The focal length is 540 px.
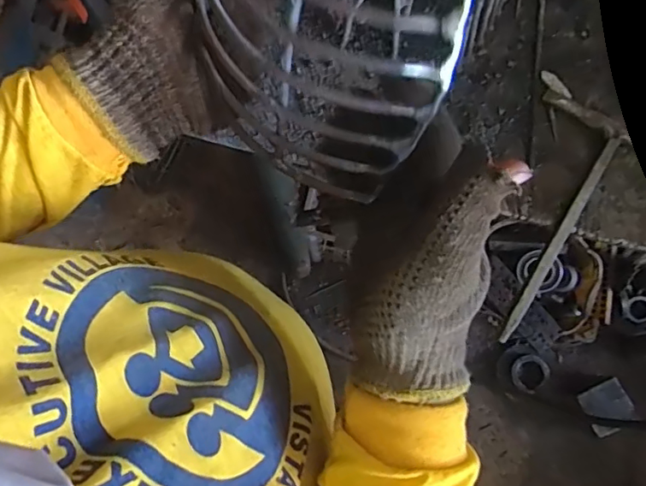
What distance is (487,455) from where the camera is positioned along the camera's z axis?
1.211 metres

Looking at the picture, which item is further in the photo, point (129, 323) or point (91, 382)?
point (129, 323)

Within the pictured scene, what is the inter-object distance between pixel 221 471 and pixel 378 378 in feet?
0.286

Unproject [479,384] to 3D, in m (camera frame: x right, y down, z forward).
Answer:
(0.355, 0.320, 1.221)

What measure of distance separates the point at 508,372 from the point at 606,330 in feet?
0.794

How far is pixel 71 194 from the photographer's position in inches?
13.11

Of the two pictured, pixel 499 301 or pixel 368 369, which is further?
pixel 499 301

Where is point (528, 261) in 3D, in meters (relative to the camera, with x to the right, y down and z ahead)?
(0.423, 0.038, 1.111)

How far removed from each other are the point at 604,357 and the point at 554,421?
18.3 centimetres

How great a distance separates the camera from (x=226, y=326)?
0.317 meters

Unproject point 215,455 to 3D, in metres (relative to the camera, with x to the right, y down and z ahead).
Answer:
(-0.049, 0.097, 0.246)

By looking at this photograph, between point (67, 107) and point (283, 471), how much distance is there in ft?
0.770

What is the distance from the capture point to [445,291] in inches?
9.54

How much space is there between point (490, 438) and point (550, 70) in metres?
0.964

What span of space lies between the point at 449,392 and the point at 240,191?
4.291 feet

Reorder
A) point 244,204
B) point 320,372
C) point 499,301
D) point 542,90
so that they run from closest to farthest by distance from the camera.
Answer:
point 320,372
point 542,90
point 499,301
point 244,204

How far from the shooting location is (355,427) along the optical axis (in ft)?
0.940

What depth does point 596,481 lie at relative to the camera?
45.79 inches

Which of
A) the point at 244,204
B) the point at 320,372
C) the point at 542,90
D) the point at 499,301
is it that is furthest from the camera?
the point at 244,204

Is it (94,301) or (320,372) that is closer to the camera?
(94,301)

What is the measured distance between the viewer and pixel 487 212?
24.0cm

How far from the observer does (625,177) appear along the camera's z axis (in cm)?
46.3

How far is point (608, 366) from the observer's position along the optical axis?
1197 mm
